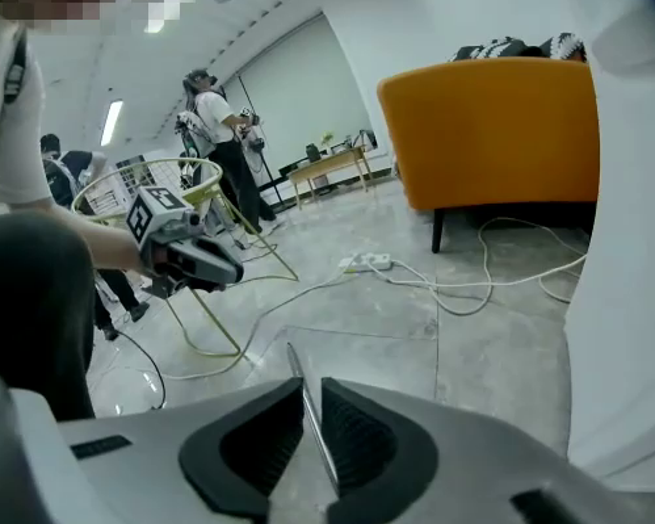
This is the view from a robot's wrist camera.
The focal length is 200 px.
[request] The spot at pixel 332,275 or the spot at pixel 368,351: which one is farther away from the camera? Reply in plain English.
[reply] The spot at pixel 332,275, I'd say.
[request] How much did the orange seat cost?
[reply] Can't tell from the photo
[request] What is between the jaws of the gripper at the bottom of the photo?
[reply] A thin metallic rod-like object
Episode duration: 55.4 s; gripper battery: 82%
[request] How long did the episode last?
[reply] 55.4 s
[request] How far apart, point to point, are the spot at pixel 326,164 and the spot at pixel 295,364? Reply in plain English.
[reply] Close to 214.6 cm.
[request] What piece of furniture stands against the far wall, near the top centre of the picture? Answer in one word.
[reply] Table
